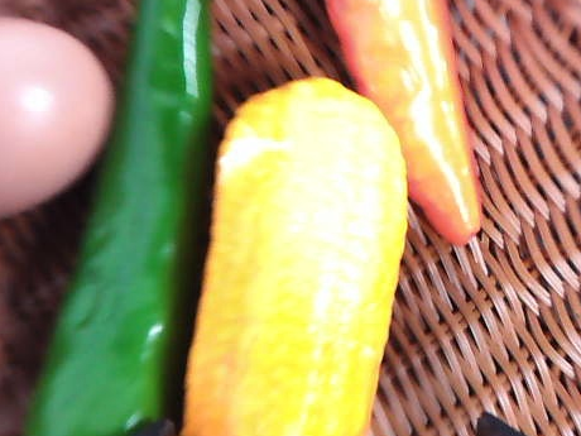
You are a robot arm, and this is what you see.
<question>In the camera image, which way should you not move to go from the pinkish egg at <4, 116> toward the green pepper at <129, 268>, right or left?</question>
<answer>left</answer>
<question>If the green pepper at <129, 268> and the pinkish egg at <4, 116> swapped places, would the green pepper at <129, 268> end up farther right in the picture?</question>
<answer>no</answer>
